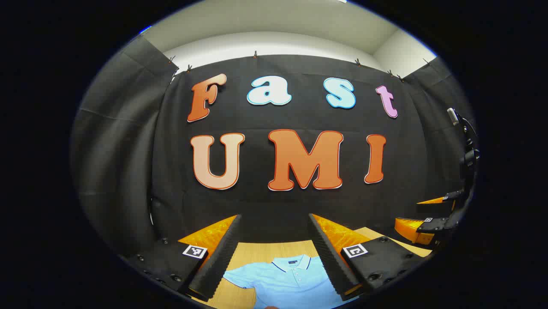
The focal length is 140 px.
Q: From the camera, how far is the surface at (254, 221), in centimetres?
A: about 65.0 cm
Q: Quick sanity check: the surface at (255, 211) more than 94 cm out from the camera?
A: no
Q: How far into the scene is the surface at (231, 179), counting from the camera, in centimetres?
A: about 64.3 cm
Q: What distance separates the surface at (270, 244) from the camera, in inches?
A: about 25.0 in
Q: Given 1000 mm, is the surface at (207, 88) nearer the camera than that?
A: yes
